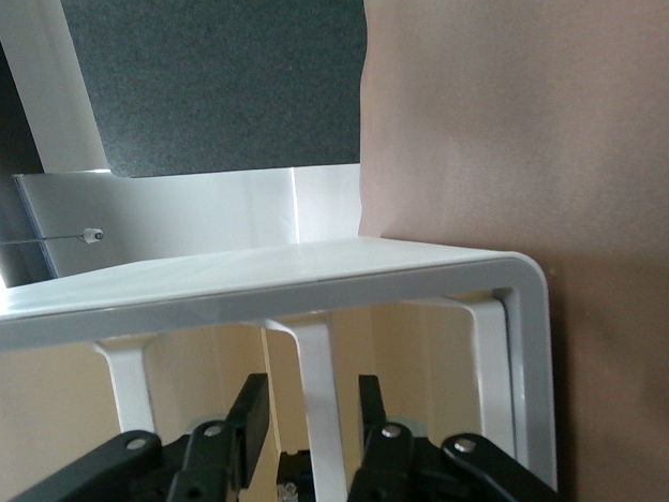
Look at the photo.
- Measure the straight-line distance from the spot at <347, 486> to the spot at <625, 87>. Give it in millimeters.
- About 160 mm, straight-line.
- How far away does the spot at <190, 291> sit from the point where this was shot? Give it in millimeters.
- Approximately 144 mm.
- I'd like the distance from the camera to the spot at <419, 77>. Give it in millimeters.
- About 302 mm.
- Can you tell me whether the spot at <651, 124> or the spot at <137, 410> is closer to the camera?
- The spot at <651, 124> is closer to the camera.
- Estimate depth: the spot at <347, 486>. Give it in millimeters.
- 152 mm.
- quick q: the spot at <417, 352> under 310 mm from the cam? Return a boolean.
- true
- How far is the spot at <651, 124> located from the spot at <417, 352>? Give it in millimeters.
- roughly 124 mm
